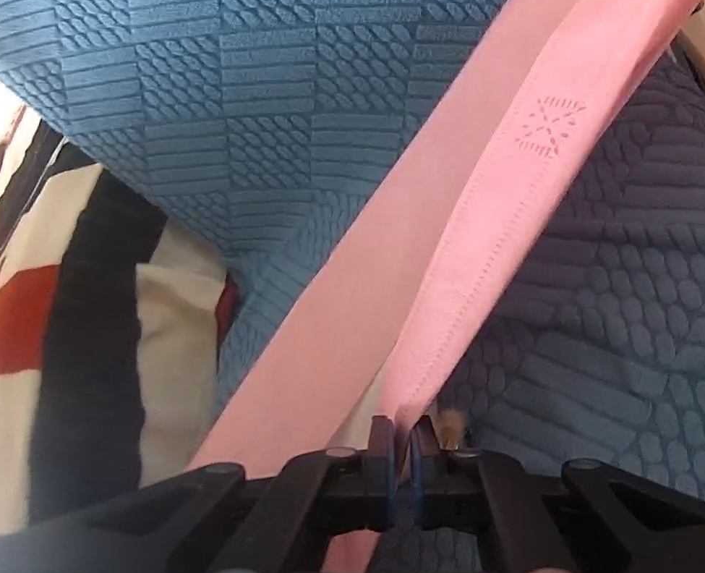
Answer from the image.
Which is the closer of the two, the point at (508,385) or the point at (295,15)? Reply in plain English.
The point at (508,385) is the nearer one.

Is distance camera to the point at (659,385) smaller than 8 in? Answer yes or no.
yes

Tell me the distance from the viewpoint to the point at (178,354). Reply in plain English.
The camera is 14.9 in from the point at (178,354).

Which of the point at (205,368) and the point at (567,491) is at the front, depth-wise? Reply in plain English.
That's the point at (567,491).

